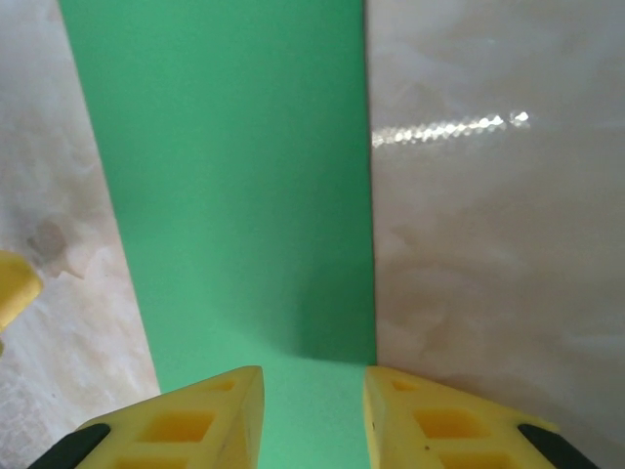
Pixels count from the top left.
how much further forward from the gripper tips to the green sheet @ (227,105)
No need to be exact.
1 inch.

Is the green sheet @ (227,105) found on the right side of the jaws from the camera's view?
No.

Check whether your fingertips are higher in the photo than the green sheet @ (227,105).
No.

